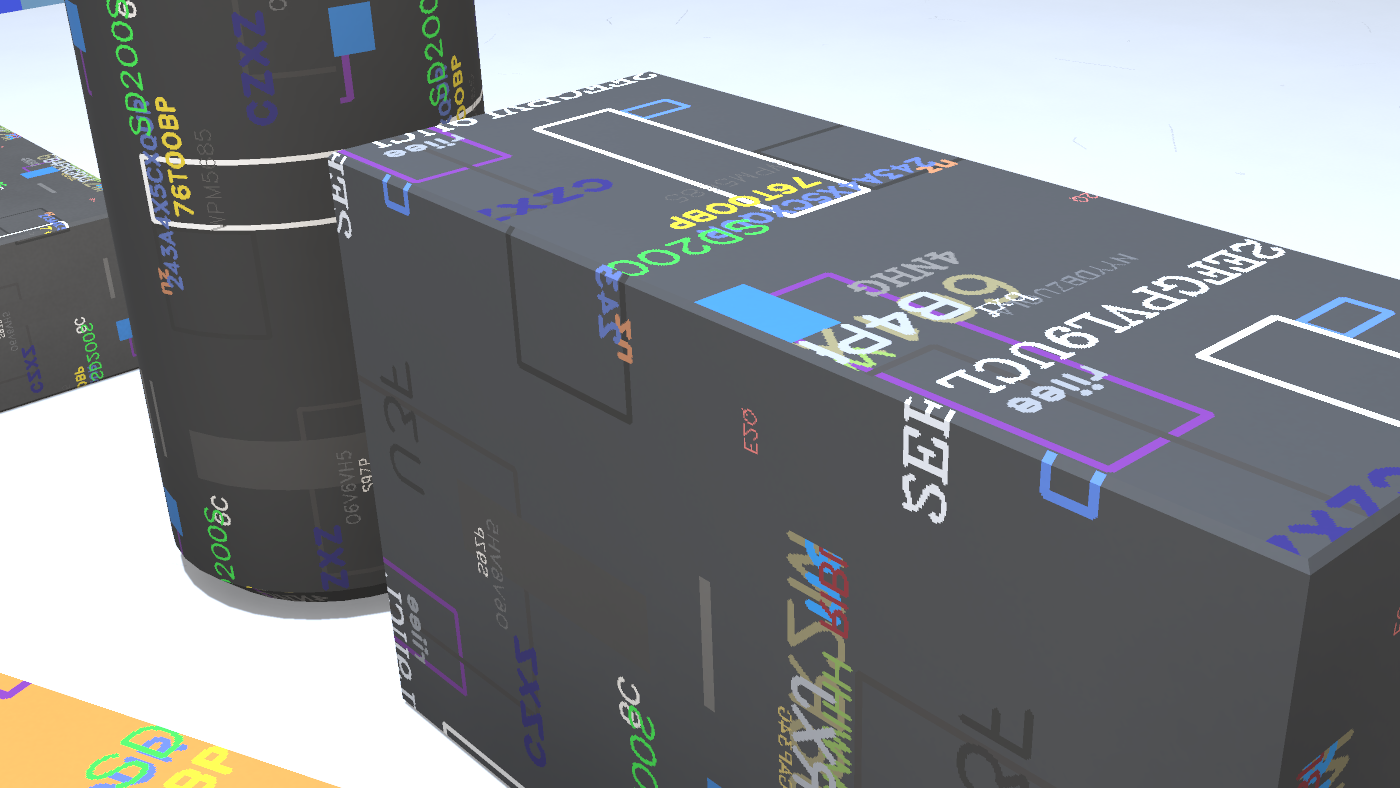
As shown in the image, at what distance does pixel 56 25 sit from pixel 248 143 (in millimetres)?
541

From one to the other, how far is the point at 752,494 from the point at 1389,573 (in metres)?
0.067

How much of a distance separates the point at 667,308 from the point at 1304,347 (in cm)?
6.6

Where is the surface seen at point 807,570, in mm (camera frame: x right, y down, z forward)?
(12, 19, 176)

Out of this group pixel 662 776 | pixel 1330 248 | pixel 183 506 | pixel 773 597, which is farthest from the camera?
pixel 1330 248

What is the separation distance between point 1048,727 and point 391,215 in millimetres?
116

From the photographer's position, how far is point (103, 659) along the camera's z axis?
288 mm

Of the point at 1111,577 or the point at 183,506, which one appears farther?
the point at 183,506

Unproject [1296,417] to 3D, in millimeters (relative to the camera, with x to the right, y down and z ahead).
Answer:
(54, 2, 149)

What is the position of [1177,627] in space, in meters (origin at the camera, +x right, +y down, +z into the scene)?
(0.041, 0.020, 0.139)

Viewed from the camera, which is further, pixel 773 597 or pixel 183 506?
pixel 183 506

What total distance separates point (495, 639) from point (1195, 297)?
11.5 centimetres

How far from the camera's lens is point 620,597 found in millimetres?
208

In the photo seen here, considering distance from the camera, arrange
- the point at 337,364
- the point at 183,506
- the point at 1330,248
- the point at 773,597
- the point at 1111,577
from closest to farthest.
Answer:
the point at 1111,577, the point at 773,597, the point at 337,364, the point at 183,506, the point at 1330,248

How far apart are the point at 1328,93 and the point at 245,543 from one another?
434 mm

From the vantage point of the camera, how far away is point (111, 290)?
38.7 centimetres

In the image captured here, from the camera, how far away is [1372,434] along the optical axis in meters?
0.146

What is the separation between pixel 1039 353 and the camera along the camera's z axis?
6.43 inches

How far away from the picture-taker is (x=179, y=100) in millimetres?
255

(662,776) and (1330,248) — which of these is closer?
(662,776)

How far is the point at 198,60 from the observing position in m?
0.252

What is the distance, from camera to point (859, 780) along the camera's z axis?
181 millimetres

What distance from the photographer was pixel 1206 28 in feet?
2.171
